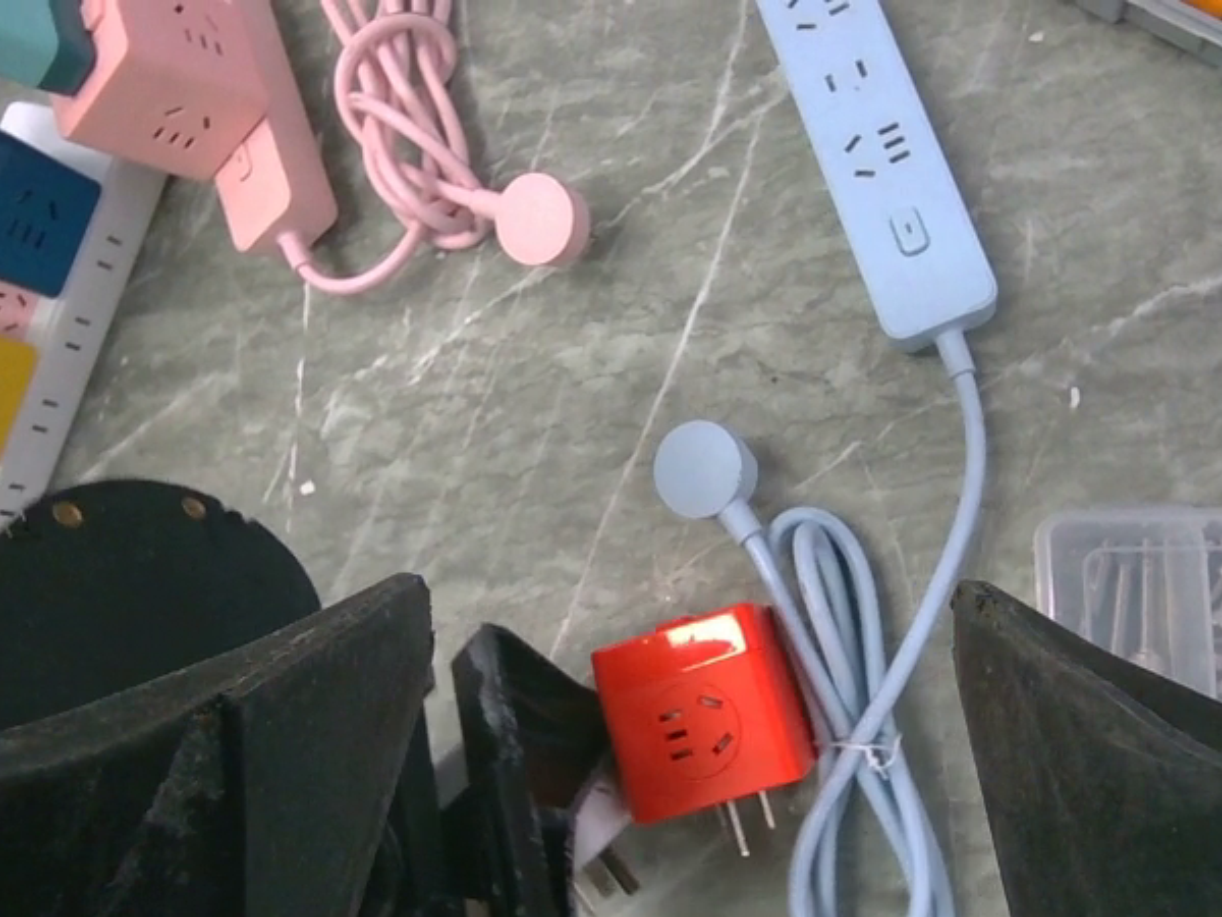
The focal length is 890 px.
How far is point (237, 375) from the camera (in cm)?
41.7
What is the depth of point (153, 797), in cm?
7.7
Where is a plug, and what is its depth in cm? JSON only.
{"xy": [695, 681], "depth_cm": 28.7}
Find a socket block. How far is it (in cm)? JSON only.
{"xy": [168, 106], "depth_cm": 36.4}
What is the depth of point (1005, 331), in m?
0.346
